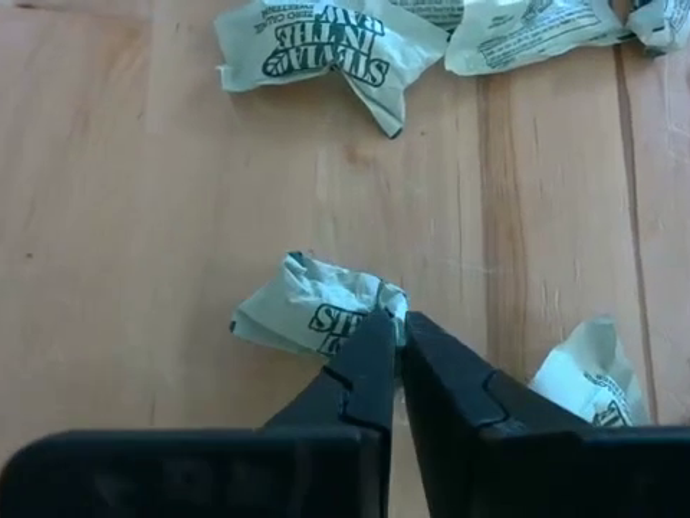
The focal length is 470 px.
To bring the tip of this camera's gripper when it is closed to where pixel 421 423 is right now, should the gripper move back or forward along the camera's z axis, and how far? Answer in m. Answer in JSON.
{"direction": "back", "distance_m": 0.023}

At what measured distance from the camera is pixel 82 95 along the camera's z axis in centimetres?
11.8

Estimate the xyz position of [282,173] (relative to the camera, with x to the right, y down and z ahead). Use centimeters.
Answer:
(-1.6, -2.2, 11.9)

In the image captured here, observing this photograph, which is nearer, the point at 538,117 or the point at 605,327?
the point at 605,327

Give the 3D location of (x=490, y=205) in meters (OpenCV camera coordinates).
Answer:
(0.039, -0.014, 0.123)

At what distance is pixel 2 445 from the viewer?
0.334ft

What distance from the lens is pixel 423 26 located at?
0.12 meters

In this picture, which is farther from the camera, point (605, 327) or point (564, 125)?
point (564, 125)

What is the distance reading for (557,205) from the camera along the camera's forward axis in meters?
0.12

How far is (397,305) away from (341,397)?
0.141 ft

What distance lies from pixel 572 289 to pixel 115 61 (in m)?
0.13

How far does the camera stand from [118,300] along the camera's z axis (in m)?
0.11

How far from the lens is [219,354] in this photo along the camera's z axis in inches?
4.31

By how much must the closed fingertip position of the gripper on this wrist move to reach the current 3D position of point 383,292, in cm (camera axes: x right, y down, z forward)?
(-0.6, -1.1, 0.0)

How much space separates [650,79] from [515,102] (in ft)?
0.15

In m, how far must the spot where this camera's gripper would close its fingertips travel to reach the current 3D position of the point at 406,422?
0.02

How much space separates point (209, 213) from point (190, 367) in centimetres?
3.7

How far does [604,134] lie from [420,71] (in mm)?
57

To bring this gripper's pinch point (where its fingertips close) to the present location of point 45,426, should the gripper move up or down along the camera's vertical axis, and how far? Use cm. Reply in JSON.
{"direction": "down", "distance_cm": 1.8}

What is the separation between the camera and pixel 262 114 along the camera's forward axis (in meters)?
0.12

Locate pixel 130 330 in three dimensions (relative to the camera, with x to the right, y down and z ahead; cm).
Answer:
(-4.9, 1.6, 10.9)

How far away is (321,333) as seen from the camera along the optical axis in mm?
104

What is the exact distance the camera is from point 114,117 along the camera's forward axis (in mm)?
118

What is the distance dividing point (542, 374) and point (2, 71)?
0.15 m
